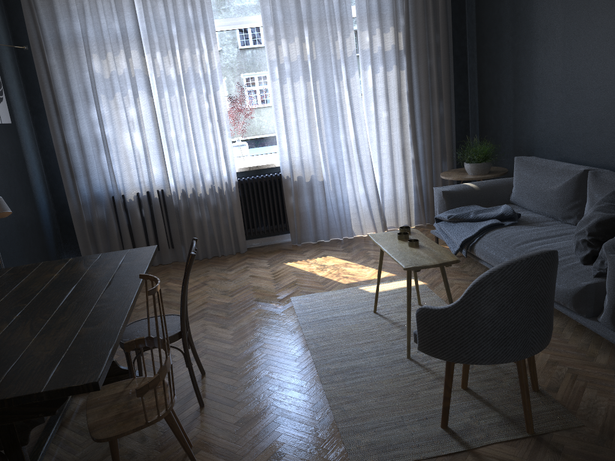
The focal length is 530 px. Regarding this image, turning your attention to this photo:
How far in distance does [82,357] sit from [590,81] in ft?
12.0

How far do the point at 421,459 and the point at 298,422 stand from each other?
61 centimetres

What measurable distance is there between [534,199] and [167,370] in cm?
299

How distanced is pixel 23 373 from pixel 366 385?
5.34 feet

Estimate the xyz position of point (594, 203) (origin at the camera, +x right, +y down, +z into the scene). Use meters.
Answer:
(1.76, -0.22, 3.27)

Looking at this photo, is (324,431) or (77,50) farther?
(77,50)

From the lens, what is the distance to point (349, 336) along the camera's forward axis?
330 cm

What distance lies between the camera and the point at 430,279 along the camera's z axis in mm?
4079

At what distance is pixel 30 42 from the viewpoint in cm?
461

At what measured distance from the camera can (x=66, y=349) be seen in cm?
184

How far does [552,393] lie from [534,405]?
144 millimetres

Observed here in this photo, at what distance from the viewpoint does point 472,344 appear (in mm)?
2110

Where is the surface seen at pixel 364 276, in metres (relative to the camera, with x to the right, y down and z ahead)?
(0.46, 0.30, 4.31)

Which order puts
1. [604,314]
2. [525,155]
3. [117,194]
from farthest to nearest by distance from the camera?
[117,194] > [525,155] > [604,314]

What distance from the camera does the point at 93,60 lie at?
478cm

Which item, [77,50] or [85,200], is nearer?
[77,50]

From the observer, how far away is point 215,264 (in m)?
5.11

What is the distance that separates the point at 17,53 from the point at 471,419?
4804 millimetres

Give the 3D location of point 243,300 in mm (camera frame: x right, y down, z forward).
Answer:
(-493, 474, 4103)

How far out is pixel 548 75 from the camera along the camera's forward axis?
4.18 m

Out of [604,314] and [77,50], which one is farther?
[77,50]

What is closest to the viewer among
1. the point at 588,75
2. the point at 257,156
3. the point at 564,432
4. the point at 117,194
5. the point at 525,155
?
the point at 564,432

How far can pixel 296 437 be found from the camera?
2.40 meters
